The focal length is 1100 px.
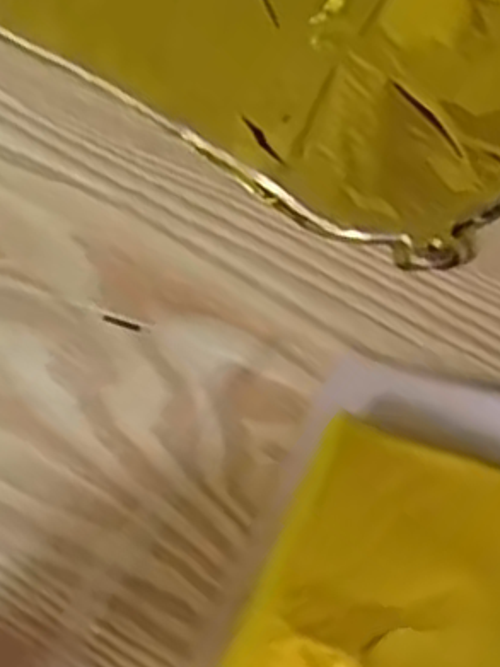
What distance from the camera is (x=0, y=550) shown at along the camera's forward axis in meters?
0.358

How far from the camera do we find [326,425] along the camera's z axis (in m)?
0.362

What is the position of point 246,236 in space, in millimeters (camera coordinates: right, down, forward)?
(-1, -37, 419)

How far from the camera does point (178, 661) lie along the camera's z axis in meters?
0.336

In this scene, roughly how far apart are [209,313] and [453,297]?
0.292 ft

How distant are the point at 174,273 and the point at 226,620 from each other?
0.135m

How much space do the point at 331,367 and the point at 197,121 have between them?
12.5 centimetres

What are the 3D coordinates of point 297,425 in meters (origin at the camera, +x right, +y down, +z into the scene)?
(0.016, 0.032, 0.374)

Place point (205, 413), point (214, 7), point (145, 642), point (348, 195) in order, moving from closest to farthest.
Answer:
point (145, 642) → point (205, 413) → point (348, 195) → point (214, 7)

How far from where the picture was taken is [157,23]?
0.472 meters

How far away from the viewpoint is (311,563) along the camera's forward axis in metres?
0.334

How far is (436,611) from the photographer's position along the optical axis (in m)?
0.323

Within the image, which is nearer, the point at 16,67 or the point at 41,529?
the point at 41,529

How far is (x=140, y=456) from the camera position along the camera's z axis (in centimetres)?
37.3

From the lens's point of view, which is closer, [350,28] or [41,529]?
[41,529]

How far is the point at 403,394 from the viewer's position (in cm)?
37.2

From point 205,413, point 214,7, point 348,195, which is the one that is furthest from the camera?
point 214,7

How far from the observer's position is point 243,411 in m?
0.378

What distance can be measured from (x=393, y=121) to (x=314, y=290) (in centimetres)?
7.7

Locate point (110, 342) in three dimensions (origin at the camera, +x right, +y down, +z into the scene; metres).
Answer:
(-0.050, 0.003, 0.398)

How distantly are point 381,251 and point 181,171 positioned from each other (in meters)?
0.087

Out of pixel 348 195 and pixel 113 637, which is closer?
pixel 113 637

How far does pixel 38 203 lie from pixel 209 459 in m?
0.132
